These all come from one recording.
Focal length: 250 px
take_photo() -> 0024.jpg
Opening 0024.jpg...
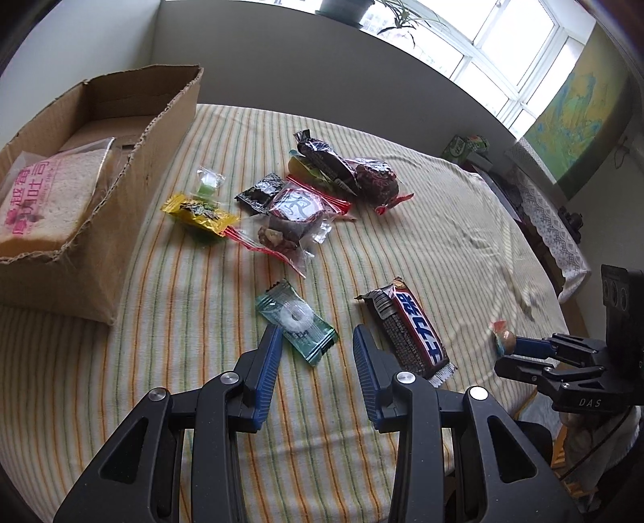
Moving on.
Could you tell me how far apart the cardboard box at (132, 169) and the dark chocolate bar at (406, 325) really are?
165 millimeters or so.
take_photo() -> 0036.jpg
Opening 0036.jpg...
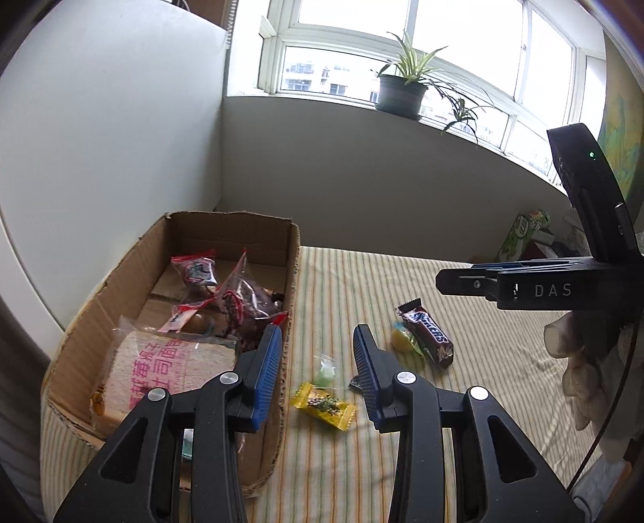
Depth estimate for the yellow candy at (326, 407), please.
Estimated at 165 millimeters.
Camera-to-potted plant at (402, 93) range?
Roughly 530 millimeters from the viewpoint.
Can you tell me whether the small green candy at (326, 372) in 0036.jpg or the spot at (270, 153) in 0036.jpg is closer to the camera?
Closer: the small green candy at (326, 372) in 0036.jpg
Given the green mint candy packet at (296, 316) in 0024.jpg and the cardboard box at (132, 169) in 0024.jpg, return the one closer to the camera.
The cardboard box is the nearer one.
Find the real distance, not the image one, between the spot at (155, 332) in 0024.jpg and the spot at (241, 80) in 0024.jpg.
I'd say 708 millimeters.
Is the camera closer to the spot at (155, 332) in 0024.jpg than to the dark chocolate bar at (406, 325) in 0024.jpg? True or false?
True.
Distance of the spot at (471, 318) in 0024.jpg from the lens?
Depth: 187 millimeters.
